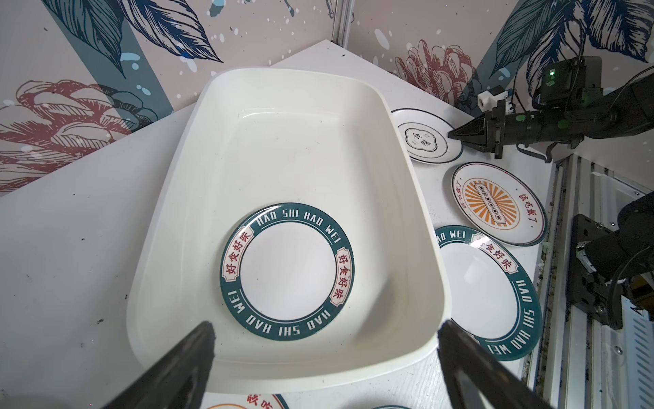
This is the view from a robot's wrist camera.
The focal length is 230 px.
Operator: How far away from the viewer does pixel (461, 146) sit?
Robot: About 53.0 centimetres.
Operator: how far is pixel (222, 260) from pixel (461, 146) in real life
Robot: That's roughly 53.8 centimetres.
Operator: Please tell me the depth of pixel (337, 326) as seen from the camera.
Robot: The depth is 29.5 centimetres.
